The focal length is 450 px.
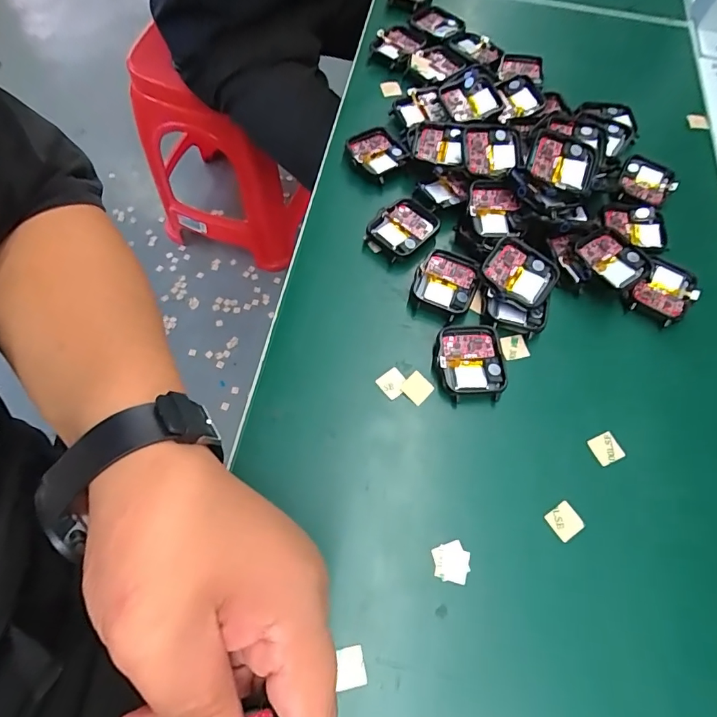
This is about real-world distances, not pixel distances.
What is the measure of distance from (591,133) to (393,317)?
189 millimetres

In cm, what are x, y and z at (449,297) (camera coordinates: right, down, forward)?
(5.7, -3.8, 28.2)

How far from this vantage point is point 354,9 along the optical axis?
2.337 ft

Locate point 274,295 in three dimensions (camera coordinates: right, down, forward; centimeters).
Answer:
(-21.1, -15.9, 113.7)

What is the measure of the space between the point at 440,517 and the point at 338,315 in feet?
0.43

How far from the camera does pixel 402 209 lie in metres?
0.31

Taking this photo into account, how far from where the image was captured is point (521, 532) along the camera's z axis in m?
0.23

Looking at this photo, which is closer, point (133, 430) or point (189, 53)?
point (133, 430)

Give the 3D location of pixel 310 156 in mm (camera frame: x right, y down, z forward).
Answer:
(-67, -285, 638)

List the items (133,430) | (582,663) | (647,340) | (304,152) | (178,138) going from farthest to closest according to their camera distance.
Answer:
(178,138) > (304,152) > (647,340) > (582,663) > (133,430)

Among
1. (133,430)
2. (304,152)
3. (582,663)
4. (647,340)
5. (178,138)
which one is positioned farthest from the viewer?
(178,138)

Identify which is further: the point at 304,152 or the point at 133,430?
the point at 304,152

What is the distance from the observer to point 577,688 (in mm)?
206

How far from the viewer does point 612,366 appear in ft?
0.90

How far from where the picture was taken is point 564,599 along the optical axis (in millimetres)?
220

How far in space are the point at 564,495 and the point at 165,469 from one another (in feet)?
0.65

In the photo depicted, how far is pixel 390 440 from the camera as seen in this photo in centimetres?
25.1

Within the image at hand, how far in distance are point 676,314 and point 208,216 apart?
0.96m

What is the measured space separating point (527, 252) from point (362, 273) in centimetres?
10.5

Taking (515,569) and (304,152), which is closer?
(515,569)

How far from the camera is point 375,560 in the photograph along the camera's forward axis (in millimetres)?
226

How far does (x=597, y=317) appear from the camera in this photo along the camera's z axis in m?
0.29
